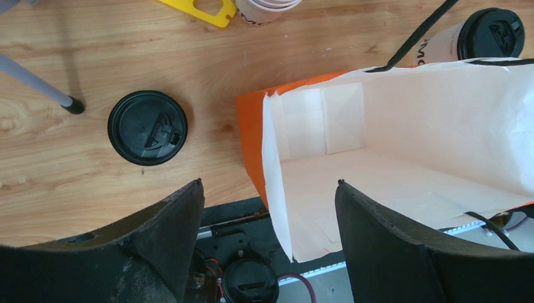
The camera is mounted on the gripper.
If you want to line up with the lid at [147, 122], is it a left or a right move? Return JSON.
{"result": "left"}

How far does the arm still need to advance before the fingertips are even with the lid at [147, 122]? Measure in centimeters. Return JSON.
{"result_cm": 16.4}

